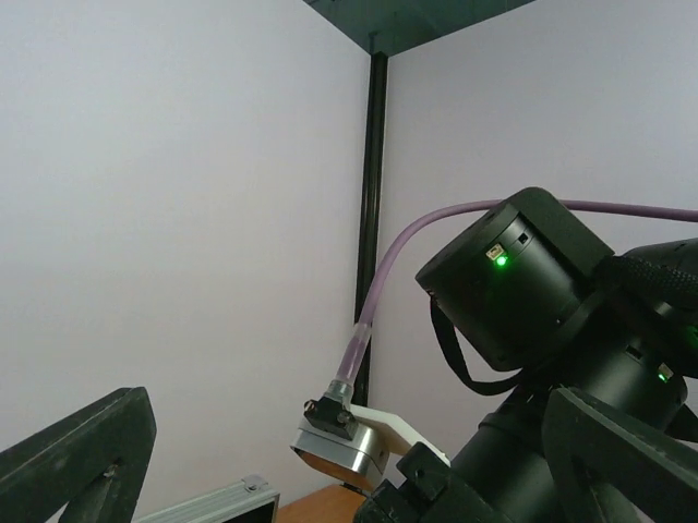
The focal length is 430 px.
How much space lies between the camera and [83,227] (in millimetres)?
517

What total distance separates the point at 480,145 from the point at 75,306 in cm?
69.8

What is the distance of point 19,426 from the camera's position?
1.543 ft

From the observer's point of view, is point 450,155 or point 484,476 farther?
point 450,155

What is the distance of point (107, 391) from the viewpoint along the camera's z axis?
1.773 feet

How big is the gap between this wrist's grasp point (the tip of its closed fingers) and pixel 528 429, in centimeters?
11.2

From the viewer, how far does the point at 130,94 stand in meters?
0.556

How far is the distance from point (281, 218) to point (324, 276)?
157 mm

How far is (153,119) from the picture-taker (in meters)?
0.581

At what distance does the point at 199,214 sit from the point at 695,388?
72.2 cm

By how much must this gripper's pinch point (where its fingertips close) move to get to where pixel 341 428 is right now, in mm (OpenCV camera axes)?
(-2, 43, 104)

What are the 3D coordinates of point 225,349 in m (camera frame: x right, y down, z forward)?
(-0.190, 0.136, 0.675)

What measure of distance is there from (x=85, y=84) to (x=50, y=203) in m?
0.154

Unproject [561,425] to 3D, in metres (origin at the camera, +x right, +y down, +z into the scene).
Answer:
(0.045, 0.034, 0.088)

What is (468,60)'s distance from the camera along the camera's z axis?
0.823 meters

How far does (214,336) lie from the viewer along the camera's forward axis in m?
0.661

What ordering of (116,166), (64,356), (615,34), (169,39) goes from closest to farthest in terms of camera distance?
(64,356) < (116,166) < (169,39) < (615,34)

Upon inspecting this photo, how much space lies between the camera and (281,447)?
0.772 meters

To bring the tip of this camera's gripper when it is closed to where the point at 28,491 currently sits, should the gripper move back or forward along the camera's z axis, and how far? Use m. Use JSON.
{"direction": "back", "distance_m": 0.035}

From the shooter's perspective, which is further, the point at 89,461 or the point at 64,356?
the point at 64,356

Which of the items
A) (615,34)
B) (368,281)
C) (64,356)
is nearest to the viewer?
(64,356)

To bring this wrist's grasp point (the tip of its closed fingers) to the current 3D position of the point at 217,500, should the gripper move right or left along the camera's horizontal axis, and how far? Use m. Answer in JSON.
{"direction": "left", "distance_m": 0.092}

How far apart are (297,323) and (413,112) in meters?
0.499

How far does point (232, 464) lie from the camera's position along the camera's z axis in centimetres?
68.9

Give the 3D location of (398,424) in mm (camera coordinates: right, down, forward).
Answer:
(25, 75, 199)

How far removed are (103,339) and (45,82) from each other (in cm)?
31.1

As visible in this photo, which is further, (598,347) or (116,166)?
(116,166)
